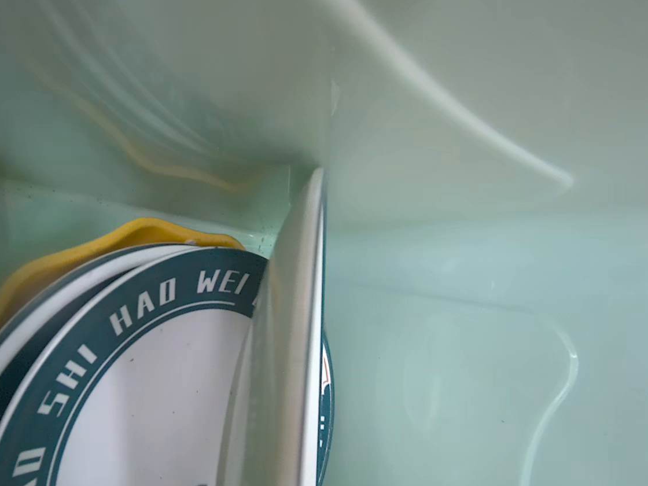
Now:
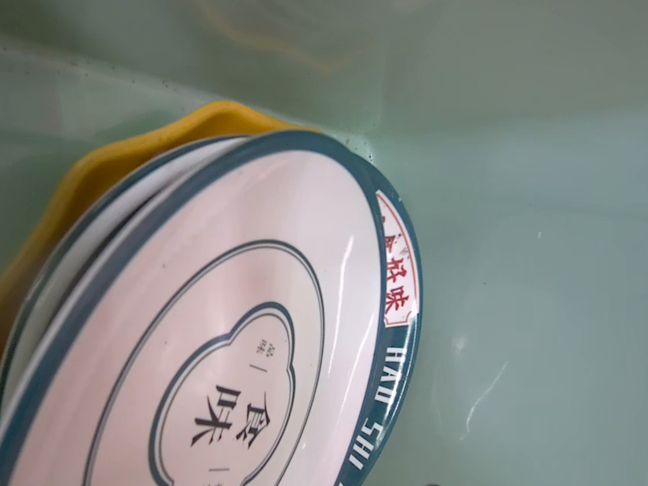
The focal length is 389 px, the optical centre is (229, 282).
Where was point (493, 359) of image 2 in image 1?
[394, 422]
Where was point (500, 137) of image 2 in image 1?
[377, 238]
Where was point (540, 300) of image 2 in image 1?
[423, 369]
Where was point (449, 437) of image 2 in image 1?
out of view
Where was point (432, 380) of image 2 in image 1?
[349, 446]
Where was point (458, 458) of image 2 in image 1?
out of view
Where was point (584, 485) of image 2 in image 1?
out of view
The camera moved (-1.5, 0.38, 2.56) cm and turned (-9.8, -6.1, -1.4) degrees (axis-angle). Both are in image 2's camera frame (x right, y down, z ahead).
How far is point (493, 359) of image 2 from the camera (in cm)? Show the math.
In image 1: (394, 422)
Lens distortion: small, but non-square pixels can throw off triangulation
Depth: about 18.8 cm
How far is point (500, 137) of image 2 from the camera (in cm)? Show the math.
In image 1: (377, 238)
Lens distortion: small, but non-square pixels can throw off triangulation
Depth: about 16.9 cm
